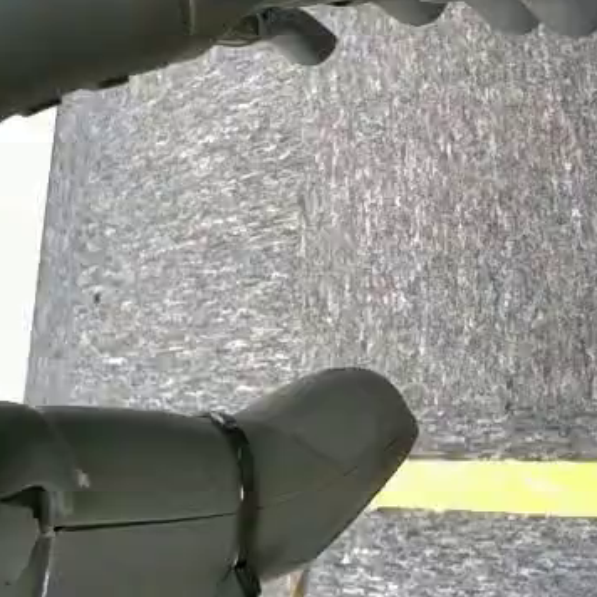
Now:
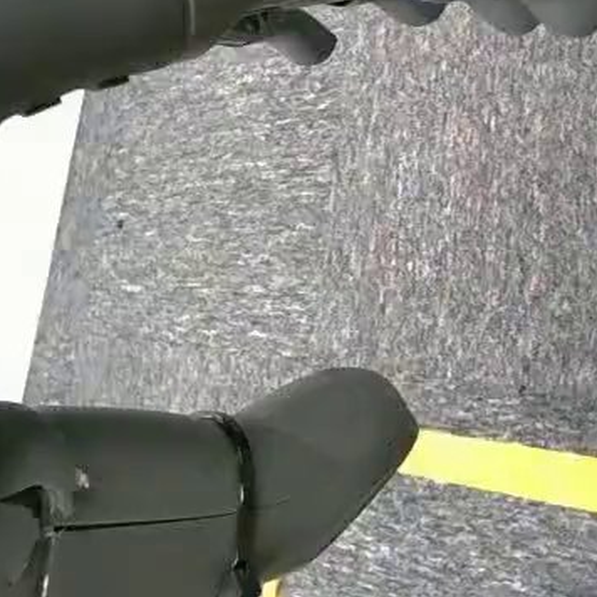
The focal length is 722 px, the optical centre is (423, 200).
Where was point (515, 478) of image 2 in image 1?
[513, 495]
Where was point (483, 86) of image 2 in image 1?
[436, 116]
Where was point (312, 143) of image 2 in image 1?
[278, 193]
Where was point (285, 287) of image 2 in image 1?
[267, 338]
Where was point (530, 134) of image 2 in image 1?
[486, 156]
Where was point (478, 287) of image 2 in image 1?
[454, 311]
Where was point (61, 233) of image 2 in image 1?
[38, 316]
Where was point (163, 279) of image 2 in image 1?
[145, 346]
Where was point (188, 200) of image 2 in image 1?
[162, 264]
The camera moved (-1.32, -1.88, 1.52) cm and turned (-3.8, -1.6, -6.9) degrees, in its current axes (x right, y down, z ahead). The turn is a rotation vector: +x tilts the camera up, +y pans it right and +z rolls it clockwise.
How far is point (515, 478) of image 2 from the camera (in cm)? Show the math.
Same point in image 1: (513, 495)
Lens distortion: small
Without the rotation = (513, 495) rotated by (3.8, 1.6, 6.9) degrees = (498, 451)
Parallax in y = 451 - 478 = -27 px
Pixels from centre = 451 - 200 = 251 px
Depth = (focal length · move down - pixels from centre · move ahead) / parallax = (722 · (-1.88) - 251 · 1.52) / (-27) = (-1357.36 - 381.52) / (-27) = -1738.88 / (-27) = 64.4 cm
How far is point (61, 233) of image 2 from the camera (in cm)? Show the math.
Same point in image 1: (38, 316)
Lens distortion: small
Without the rotation = (38, 316) rotated by (3.8, 1.6, 6.9) degrees = (58, 221)
Parallax in y = 221 - 233 = -12 px
Pixels from centre = 221 - 200 = 21 px
Depth = (focal length · move down - pixels from centre · move ahead) / parallax = (722 · (-1.88) - 21 · 1.52) / (-12) = (-1357.36 - 31.92) / (-12) = -1389.28 / (-12) = 115.8 cm
